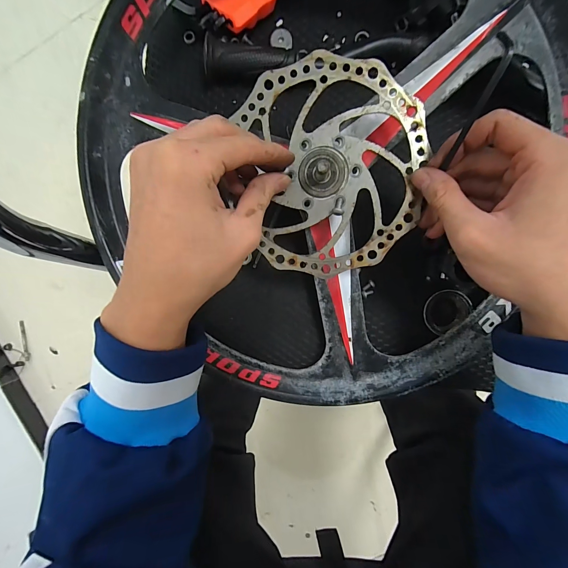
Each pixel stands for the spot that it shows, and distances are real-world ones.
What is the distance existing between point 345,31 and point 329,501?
0.961m

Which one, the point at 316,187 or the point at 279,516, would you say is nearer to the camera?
the point at 316,187

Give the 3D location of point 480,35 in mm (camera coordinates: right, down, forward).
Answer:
(145, -183, 220)

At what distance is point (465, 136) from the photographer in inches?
7.34

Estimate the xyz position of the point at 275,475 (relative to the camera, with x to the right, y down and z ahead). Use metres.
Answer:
(-0.023, 0.519, 0.812)

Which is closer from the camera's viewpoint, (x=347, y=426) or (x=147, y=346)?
(x=147, y=346)

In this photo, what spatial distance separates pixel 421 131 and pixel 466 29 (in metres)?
0.093

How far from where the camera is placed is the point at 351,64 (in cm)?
20.4

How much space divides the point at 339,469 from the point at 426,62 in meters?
0.872

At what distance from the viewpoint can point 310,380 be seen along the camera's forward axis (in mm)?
297

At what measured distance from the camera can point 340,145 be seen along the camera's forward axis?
0.217 metres

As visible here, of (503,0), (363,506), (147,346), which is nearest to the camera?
(147,346)

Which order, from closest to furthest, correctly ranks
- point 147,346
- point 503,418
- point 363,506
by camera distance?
point 147,346, point 503,418, point 363,506

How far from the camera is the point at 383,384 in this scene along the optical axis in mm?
284

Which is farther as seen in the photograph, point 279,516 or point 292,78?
point 279,516

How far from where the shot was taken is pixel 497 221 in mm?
171

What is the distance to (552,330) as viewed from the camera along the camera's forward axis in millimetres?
167

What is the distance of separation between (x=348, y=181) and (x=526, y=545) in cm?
25.9

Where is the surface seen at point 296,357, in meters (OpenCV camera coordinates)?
(0.013, 0.076, 0.310)

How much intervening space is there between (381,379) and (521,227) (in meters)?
0.178

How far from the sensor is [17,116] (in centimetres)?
76.9

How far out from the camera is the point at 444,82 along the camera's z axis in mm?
231

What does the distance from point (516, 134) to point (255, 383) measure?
0.892 ft
